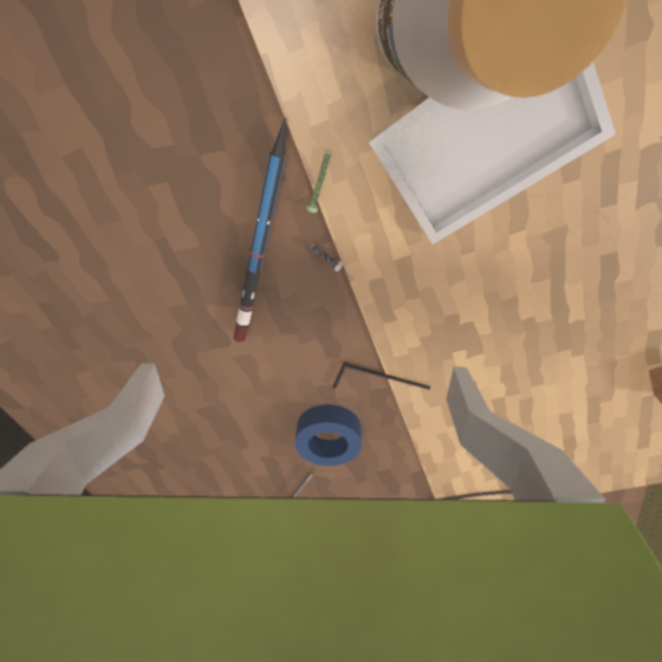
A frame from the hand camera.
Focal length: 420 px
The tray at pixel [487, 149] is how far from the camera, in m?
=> About 0.211 metres.
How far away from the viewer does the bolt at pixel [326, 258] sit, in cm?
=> About 24.7 centimetres.
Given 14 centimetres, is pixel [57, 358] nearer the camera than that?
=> No.
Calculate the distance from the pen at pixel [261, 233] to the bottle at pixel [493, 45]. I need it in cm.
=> About 16.9 centimetres.
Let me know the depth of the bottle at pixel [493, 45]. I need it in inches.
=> About 3.2 inches.
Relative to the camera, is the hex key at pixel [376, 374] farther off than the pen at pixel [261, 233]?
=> Yes.
